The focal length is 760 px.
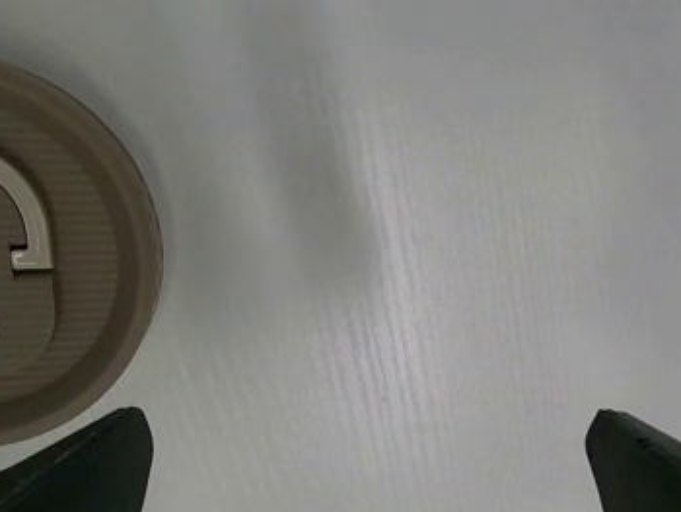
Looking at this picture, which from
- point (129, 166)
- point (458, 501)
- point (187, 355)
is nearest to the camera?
point (129, 166)

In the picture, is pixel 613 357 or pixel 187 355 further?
pixel 613 357

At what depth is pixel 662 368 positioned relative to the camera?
28.3 centimetres

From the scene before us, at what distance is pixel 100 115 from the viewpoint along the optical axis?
238 mm

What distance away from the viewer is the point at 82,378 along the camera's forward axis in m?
0.235

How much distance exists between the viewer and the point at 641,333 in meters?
0.279

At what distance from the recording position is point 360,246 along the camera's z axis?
0.845 feet

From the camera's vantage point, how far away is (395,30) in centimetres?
24.8

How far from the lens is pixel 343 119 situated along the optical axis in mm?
250

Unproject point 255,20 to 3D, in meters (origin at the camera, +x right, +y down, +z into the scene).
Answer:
(-0.025, -0.071, 0.241)

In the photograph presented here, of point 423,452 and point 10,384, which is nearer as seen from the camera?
point 10,384

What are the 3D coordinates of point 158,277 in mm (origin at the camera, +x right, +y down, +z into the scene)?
(-56, 7, 239)

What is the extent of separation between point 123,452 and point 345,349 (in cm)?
13.5

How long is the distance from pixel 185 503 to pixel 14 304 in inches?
3.56

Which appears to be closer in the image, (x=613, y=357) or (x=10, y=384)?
(x=10, y=384)

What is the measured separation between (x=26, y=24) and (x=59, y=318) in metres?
0.086

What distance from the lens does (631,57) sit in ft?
0.856

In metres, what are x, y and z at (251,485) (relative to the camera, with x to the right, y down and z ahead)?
(-0.032, 0.082, 0.266)

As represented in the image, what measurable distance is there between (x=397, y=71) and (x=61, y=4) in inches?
4.01

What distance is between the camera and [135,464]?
14.0cm

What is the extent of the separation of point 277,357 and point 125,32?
11.2 centimetres

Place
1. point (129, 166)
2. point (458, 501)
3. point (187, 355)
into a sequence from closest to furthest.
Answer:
point (129, 166)
point (187, 355)
point (458, 501)

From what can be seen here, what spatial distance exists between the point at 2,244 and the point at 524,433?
0.188 meters
